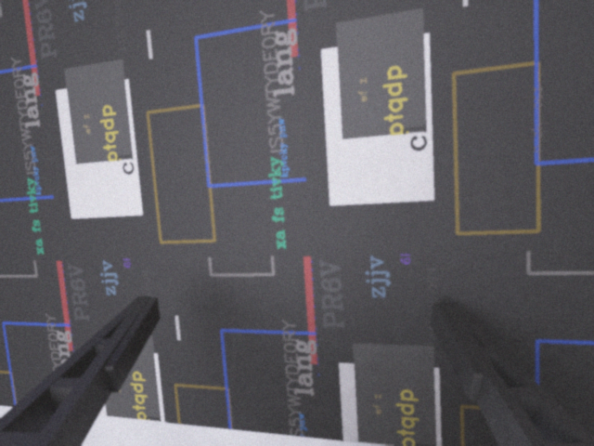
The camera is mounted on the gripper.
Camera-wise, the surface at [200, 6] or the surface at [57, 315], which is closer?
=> the surface at [200, 6]
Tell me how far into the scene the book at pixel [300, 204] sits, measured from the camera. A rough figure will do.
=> 113 mm
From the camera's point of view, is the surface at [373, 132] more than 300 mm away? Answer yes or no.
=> no
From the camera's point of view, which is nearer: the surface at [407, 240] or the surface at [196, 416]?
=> the surface at [407, 240]
